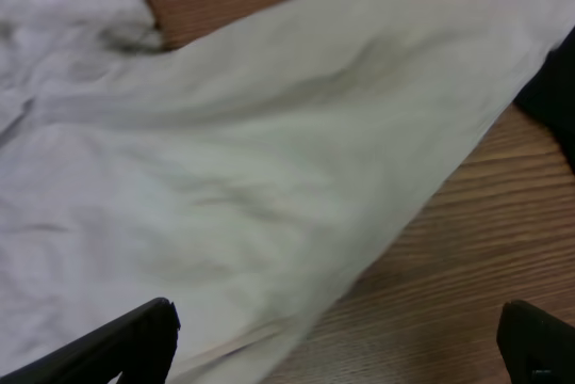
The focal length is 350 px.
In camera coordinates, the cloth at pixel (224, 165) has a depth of 28.4cm.
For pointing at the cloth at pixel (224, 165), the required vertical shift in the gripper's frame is down.
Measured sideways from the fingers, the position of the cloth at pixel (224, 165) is 9.5cm left.
